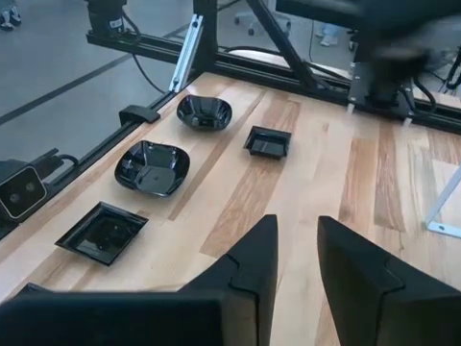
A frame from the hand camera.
1. Which is farther away in this picture, the square flared plate at (98, 238) or the glossy black plate at (205, 111)?
Of the pair the square flared plate at (98, 238) and the glossy black plate at (205, 111), the one farther out is the glossy black plate.
2. How wide must the gripper open to fit around the glossy black plate at (205, 111)? In cm, please. A rough figure will do.
The real-world width of the glossy black plate at (205, 111) is close to 9cm.
3. The glossy black plate at (205, 111) to the square flared plate at (98, 238), how far? In cm, please. A rough figure will do.
Measured point to point, the glossy black plate at (205, 111) and the square flared plate at (98, 238) are 26cm apart.
